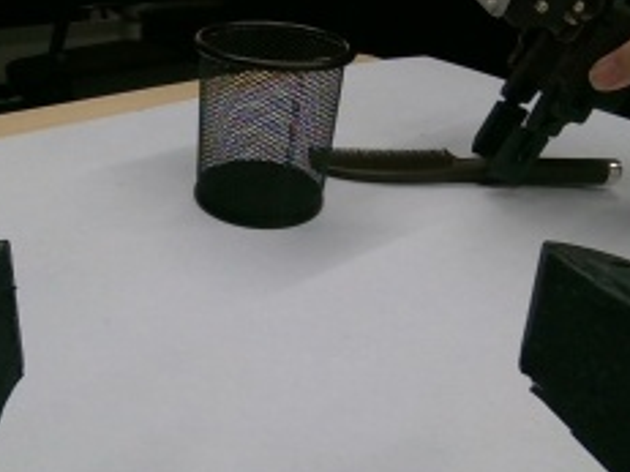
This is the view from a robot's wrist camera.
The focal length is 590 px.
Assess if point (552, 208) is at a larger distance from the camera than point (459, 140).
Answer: No
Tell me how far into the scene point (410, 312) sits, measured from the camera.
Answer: 30.8 centimeters
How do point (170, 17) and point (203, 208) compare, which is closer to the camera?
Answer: Point (203, 208)
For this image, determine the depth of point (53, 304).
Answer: 27.1 centimeters
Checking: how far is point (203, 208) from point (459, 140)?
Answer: 25.0 centimeters
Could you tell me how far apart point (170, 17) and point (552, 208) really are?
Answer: 135.7 centimeters
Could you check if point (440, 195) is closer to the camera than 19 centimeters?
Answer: No
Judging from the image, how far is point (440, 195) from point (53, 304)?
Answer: 27.1 centimeters
